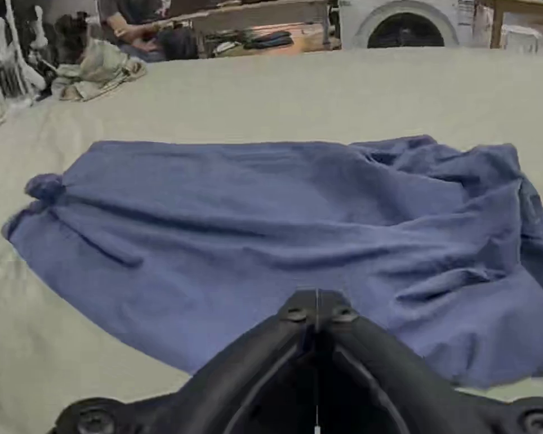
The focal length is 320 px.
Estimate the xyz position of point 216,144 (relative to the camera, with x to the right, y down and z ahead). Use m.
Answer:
(-0.082, -0.104, 0.456)

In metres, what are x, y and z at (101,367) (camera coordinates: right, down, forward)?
(-0.127, 0.116, 0.206)

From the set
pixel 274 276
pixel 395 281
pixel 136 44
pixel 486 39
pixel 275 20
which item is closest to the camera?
pixel 395 281

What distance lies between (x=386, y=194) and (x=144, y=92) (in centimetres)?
77.2

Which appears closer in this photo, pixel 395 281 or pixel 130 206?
pixel 395 281

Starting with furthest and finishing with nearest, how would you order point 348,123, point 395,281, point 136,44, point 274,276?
point 136,44 → point 348,123 → point 274,276 → point 395,281

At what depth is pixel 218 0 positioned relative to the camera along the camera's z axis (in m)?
1.451

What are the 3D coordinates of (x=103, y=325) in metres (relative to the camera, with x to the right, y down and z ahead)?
(-0.138, 0.093, 0.237)

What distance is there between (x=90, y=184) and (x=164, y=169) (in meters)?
0.118

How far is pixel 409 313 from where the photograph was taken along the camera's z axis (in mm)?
186

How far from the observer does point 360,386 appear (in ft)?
0.246

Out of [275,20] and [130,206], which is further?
[275,20]

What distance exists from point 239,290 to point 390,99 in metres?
0.436

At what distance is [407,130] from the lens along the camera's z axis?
1.352 ft

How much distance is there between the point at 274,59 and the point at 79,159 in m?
0.667

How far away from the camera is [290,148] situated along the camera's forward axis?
391 mm

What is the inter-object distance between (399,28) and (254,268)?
1293mm

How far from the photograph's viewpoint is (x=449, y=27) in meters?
1.002

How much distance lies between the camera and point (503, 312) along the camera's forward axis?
0.520 feet

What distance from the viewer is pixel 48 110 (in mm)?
857

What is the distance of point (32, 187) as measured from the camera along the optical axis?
37.0 centimetres

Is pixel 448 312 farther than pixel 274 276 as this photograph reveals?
No

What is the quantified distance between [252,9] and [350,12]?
0.444 meters
